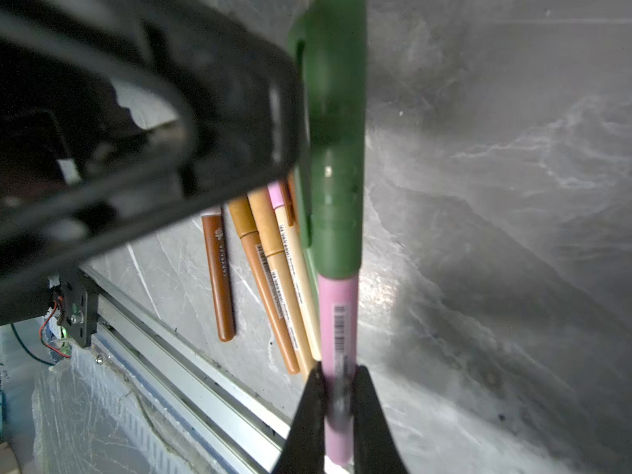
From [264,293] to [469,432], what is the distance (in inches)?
4.60

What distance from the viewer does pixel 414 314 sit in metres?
0.12

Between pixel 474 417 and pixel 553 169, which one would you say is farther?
pixel 474 417

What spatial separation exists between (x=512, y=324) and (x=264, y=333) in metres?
0.14

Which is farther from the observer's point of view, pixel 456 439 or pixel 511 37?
pixel 456 439

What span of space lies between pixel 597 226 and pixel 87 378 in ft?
1.50

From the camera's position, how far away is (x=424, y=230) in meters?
0.12

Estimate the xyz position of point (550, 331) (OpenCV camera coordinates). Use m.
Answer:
(0.088, 0.033, 0.093)

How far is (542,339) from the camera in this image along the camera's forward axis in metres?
0.10

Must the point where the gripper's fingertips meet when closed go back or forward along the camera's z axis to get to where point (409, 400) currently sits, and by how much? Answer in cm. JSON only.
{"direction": "forward", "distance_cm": 3.1}

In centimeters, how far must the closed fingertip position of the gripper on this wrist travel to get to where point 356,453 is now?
3.0

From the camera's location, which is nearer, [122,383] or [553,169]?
[553,169]

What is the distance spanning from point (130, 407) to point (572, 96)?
1.256 ft

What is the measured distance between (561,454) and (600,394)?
2.7 centimetres

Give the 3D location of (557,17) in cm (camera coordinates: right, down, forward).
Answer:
(8.4, -7.2, 8.3)

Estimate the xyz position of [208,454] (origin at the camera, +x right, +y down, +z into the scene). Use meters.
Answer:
(-0.080, 0.153, 0.211)

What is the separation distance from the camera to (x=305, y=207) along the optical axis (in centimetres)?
7.0

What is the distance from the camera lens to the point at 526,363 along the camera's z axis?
0.10 m

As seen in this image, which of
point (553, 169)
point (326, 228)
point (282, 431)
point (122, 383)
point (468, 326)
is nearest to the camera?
point (326, 228)

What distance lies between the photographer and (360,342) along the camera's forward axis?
138 mm

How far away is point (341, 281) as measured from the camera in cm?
6.9

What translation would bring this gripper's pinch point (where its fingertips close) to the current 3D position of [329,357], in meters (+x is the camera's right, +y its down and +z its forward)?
(-0.002, -0.014, -0.015)

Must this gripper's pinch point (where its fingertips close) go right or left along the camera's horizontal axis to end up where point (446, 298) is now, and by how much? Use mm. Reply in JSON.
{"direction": "right", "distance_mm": 51}

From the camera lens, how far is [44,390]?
420 mm

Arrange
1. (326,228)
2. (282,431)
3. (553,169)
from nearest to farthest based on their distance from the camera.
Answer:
(326,228) → (553,169) → (282,431)

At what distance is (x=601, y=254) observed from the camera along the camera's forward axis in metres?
0.08

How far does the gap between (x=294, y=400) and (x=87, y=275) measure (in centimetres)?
29.2
